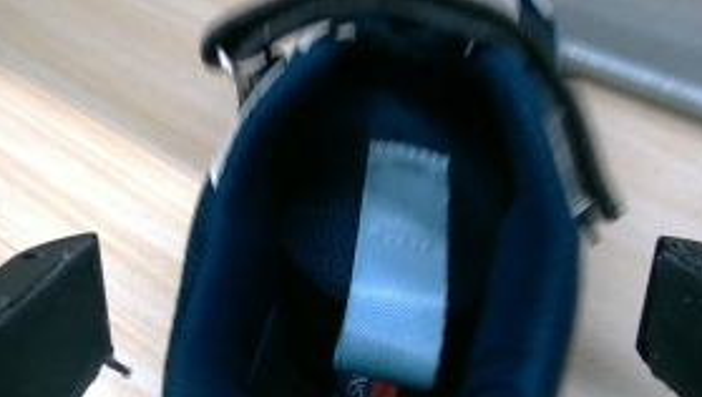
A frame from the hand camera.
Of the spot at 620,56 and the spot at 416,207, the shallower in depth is the spot at 416,207.
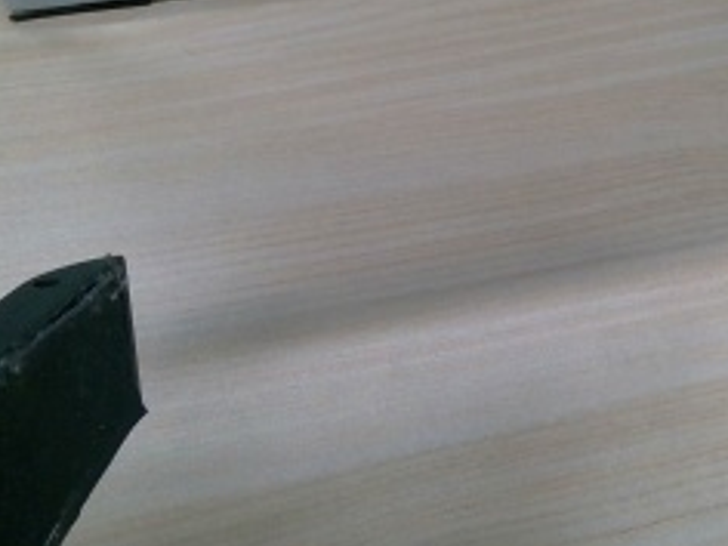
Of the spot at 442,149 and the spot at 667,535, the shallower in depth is the spot at 667,535.
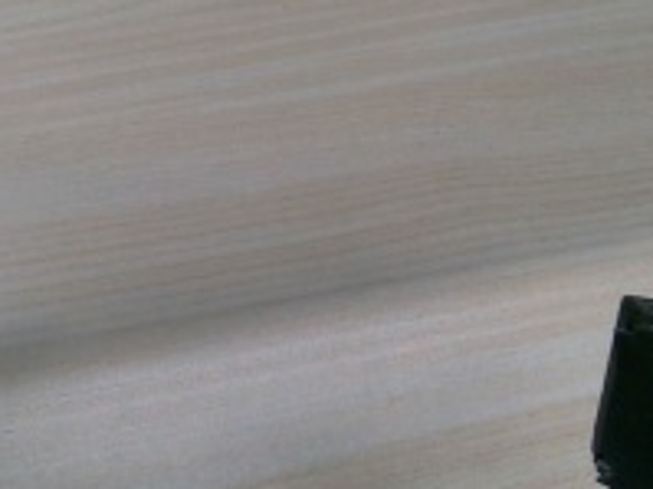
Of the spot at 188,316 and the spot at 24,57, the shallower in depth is the spot at 188,316.
